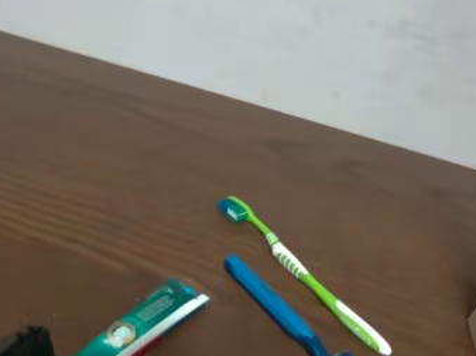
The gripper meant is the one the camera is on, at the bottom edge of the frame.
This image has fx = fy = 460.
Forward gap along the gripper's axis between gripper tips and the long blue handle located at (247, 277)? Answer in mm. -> Roughly 197mm.
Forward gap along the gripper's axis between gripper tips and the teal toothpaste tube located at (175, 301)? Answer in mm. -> Roughly 162mm.
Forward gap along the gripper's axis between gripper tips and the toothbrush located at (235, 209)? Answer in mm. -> Roughly 277mm.
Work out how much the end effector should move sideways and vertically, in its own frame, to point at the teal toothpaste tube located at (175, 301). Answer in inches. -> Left 2.2in and down 4.9in.
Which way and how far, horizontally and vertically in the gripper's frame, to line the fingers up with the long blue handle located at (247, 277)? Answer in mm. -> Left 10mm and down 133mm.
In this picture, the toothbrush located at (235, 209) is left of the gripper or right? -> Left.
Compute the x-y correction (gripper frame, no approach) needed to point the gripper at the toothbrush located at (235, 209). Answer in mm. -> Left 24mm and down 122mm.
